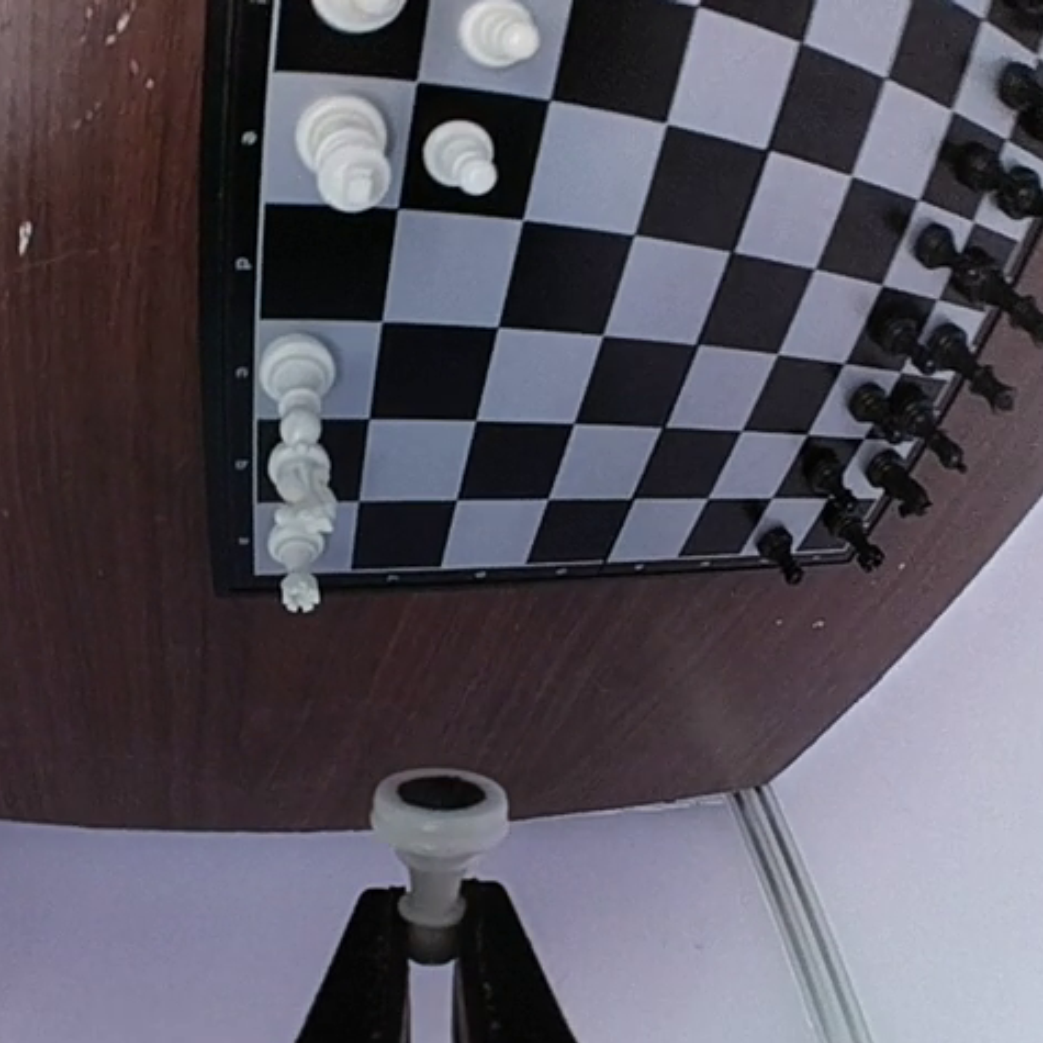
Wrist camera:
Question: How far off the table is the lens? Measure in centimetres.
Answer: Approx. 18.5 centimetres.

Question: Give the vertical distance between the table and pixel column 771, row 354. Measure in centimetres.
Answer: Approx. 1.7 centimetres.

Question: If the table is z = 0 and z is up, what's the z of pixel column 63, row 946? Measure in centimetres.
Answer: Approx. 6.5 centimetres.

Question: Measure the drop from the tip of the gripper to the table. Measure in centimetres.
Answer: Approx. 15.9 centimetres.

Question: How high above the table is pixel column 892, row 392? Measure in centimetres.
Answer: Approx. 1.7 centimetres.

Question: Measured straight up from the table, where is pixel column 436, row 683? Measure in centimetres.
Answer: Approx. 0.0 centimetres.

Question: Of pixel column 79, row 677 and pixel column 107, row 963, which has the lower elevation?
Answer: Pixel column 79, row 677.

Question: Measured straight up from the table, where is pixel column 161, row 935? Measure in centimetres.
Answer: Approx. 5.6 centimetres.

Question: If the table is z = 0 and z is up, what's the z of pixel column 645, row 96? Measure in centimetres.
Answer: Approx. 1.7 centimetres.

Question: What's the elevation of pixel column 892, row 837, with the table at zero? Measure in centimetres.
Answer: Approx. 9.7 centimetres.

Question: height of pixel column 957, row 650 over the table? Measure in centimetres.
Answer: Approx. 1.6 centimetres.

